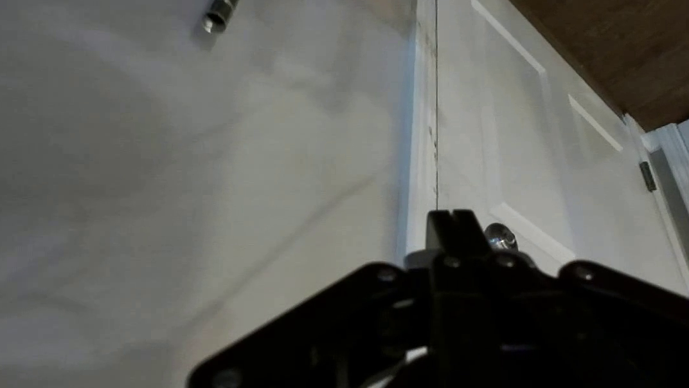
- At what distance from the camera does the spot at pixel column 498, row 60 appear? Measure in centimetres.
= 99.7
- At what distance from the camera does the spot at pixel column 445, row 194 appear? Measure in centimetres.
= 62.0
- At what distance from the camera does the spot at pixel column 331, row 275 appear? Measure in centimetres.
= 43.2
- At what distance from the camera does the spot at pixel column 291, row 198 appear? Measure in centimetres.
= 44.3
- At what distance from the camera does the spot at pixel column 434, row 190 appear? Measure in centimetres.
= 59.1
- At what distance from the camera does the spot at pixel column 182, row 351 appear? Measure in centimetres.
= 32.0
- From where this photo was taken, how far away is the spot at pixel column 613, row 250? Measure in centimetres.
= 97.5
